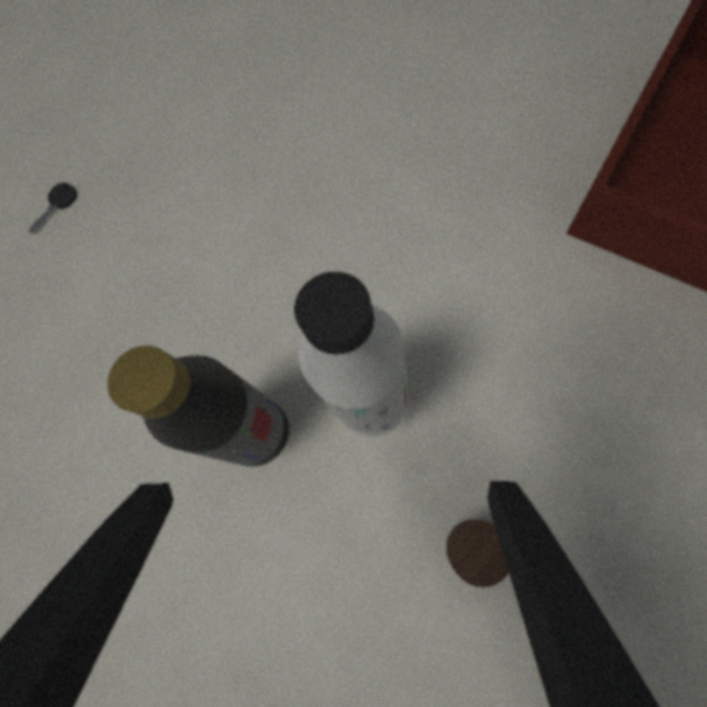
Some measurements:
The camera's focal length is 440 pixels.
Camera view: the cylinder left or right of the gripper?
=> right
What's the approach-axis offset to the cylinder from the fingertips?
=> 8.6 cm
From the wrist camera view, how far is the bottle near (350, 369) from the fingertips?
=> 7.8 cm
